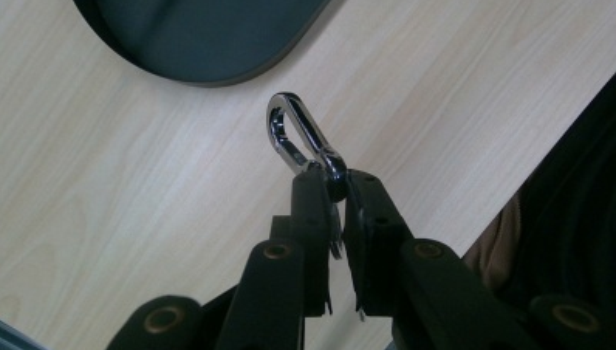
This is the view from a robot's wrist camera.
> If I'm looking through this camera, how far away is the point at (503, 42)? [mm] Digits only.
235
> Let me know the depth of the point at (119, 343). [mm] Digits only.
51
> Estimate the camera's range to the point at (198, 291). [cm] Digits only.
25.0
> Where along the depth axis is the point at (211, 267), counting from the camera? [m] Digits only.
0.248
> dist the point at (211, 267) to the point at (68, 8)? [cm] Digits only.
20.1
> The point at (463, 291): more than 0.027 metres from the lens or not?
Yes
